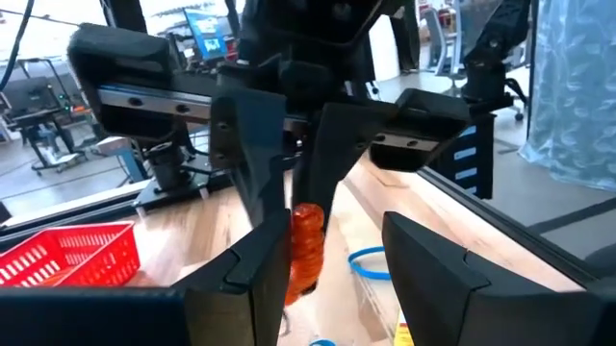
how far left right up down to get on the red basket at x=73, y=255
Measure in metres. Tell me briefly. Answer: About 0.314m left and 0.176m down.
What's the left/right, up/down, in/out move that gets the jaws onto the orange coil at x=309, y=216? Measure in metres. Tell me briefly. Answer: Travel 0.010m left, 0.002m up and 0.006m forward.
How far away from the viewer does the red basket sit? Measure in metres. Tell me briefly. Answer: Its depth is about 0.395m.
